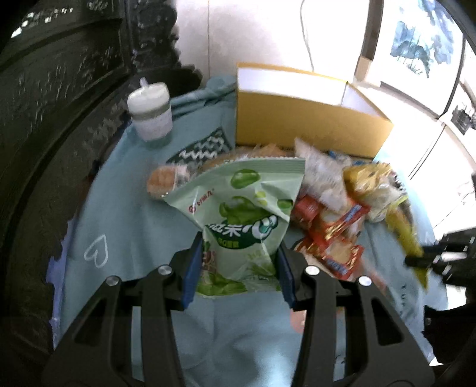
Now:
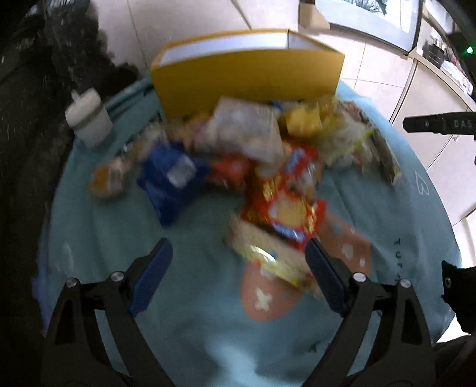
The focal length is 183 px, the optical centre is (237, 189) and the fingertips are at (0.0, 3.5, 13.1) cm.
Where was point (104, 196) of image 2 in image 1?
[162, 197]
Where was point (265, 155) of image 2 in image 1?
[334, 205]
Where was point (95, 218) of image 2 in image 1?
[144, 216]
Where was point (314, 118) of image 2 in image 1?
[371, 181]
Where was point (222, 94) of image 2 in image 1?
[295, 135]
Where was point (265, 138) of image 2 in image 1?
[336, 191]
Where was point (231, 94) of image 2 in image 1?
[301, 137]
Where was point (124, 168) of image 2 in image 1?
[191, 176]
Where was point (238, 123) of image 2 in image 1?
[319, 173]
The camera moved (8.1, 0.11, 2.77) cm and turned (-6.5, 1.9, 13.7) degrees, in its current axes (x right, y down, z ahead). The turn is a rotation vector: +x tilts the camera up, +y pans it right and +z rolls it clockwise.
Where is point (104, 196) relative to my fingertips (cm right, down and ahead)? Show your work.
Same point in image 1: (162, 197)
Lens distortion: too large to triangulate
Estimated depth ≈ 21.2 cm
Right of the camera ≈ -19.1 cm
Down from the camera ≈ 1.0 cm
Offset = (right, down, depth) - fingertips = (-19.1, 1.0, 21.2) - (0.0, 3.5, 13.1) = (-19.1, -2.5, 8.1) cm
Is that point where the fingertips would close? no
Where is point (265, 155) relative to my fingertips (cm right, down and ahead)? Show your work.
Same point in image 1: (334, 205)
Lens distortion: too large to triangulate
Estimated depth ≈ 17.0 cm
Right of the camera ≈ 2.7 cm
Down from the camera ≈ -3.3 cm
Offset = (right, down, depth) - fingertips = (2.7, -3.3, 17.0) - (0.0, 3.5, 13.1) = (2.7, -6.8, 3.9) cm
Is that point where the fingertips would close? no
